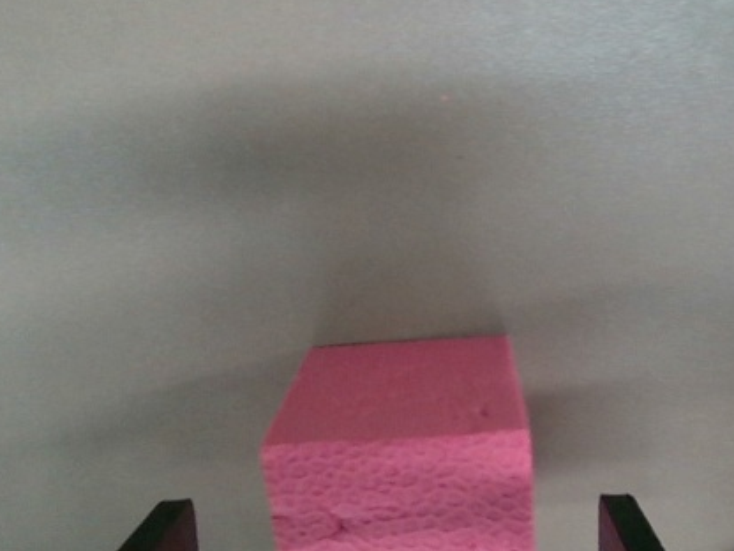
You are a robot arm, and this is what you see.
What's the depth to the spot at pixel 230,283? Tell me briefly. About 206 millimeters from the camera.
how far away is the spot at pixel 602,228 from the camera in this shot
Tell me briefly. 189 millimeters, roughly.
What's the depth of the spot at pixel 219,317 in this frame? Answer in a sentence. The camera is 209 millimeters from the spot at pixel 219,317.
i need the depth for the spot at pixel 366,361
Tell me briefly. Roughly 195 millimeters.
